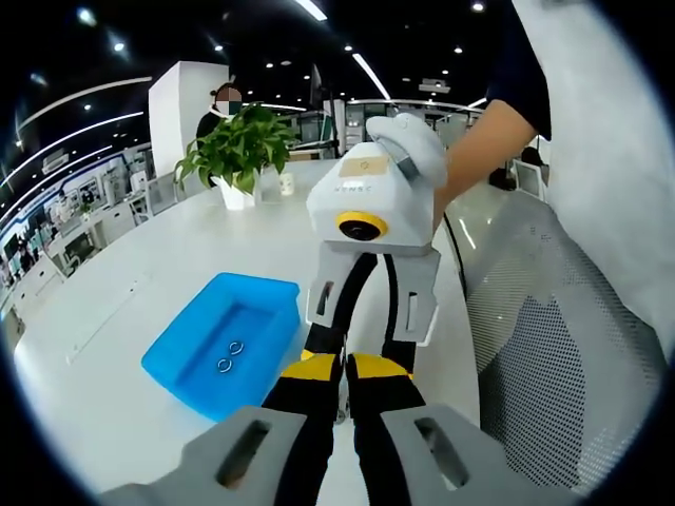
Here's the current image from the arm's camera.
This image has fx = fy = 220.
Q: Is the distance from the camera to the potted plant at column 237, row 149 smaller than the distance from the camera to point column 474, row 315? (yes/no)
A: No
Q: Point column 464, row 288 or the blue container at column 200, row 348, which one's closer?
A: The blue container at column 200, row 348
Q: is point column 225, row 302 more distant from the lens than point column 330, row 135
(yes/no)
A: No
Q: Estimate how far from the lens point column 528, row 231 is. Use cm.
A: 21.0 cm
